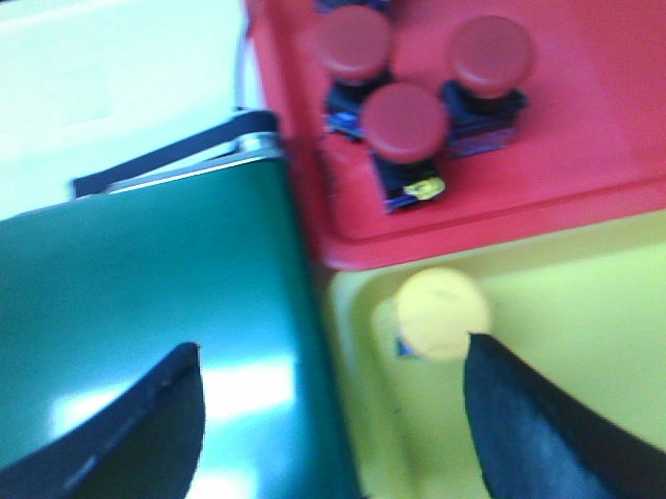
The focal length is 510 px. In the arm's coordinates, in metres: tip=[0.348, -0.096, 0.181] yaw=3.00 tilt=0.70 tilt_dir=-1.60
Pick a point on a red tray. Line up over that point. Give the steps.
Red tray: pixel (584, 163)
Where the gripper would land: (369, 397)
Error right in the picture ≈ 0.125 m
Error up in the picture ≈ 0.126 m
Picture right, in the arm's axes = (cos(yaw), sin(yaw)) = (cos(3.00), sin(3.00)) = (-0.990, 0.141)
Picture up, in the arm's axes = (-sin(yaw), cos(yaw)) = (-0.141, -0.990)
Move = error right · picture right + error up · picture up = 0.125 · (-0.990, 0.141) + 0.126 · (-0.141, -0.990) = (-0.142, -0.107) m
Target = tip + move = (0.348, -0.096) + (-0.142, -0.107) = (0.206, -0.203) m
Distance to move = √((-0.142)² + (-0.107)²) = 0.178 m
Lined up to begin with (within 0.02 m)? 0.178 ≥ 0.02, so no
